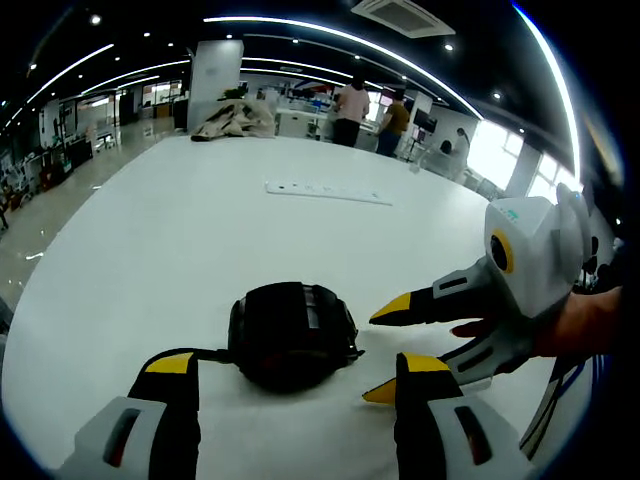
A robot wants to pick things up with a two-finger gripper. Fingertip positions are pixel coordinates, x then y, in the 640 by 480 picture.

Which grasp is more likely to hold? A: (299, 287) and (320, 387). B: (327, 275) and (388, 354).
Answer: A

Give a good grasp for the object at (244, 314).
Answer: [[229, 382], [246, 290]]

